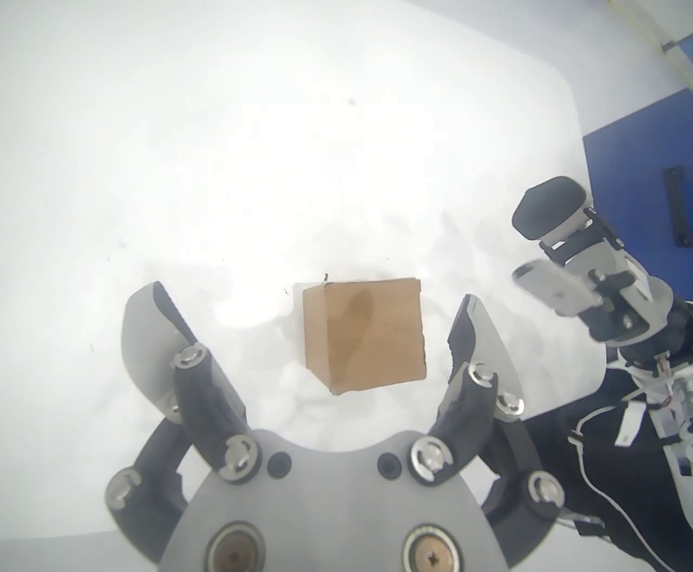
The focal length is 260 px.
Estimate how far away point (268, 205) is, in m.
0.257
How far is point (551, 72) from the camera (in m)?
0.437
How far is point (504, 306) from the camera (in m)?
0.353
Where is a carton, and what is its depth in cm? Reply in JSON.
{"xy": [364, 336], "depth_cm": 19.1}
